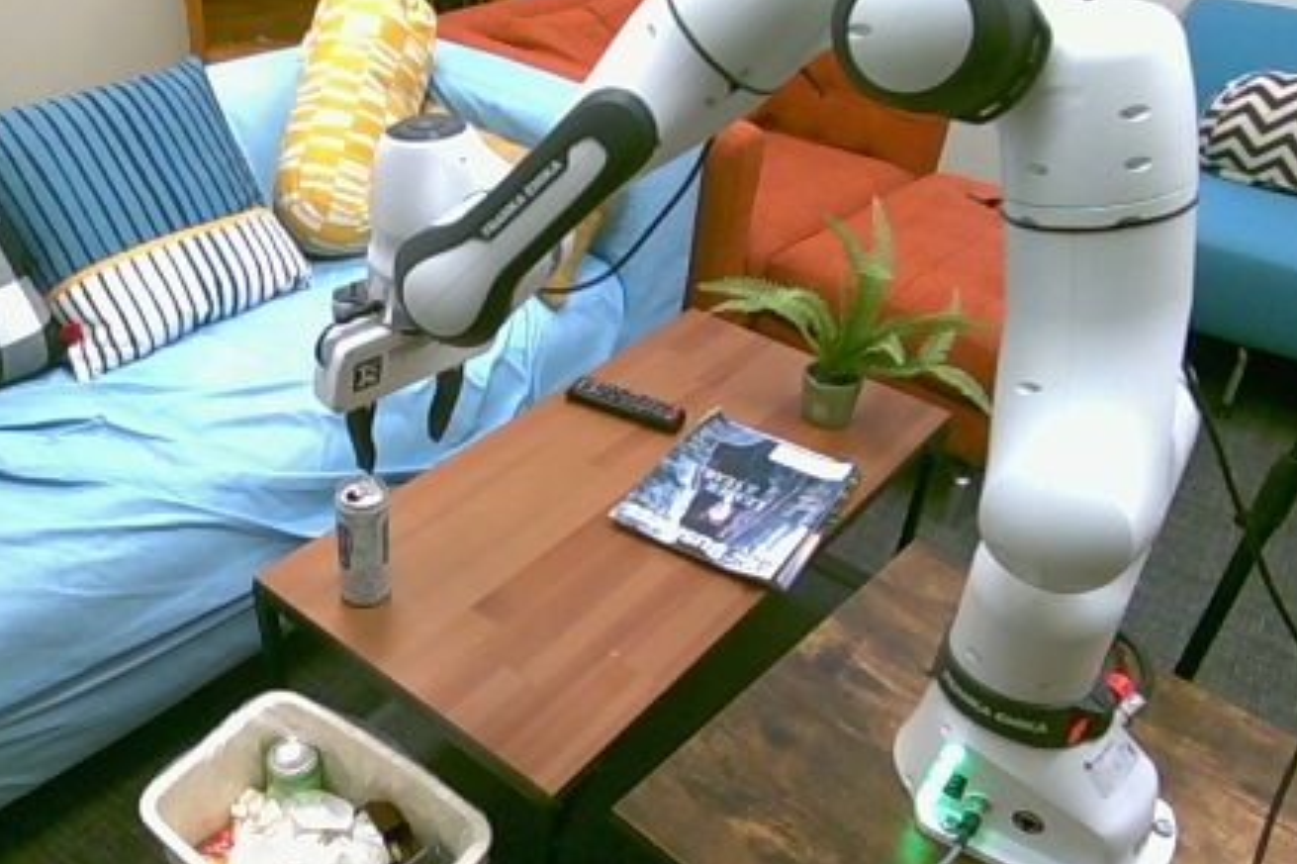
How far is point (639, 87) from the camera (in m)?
0.791
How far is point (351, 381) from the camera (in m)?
1.050
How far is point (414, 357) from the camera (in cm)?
109.2
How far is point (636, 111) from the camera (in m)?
0.790
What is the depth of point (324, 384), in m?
1.051
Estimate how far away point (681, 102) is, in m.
0.791
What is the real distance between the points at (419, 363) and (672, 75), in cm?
40.5
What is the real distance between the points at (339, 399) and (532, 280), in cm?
22.2
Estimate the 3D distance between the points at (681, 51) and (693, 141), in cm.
6.3
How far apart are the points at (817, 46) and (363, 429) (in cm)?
53.8
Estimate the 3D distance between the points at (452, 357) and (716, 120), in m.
0.401
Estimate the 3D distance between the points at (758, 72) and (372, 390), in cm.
45.6
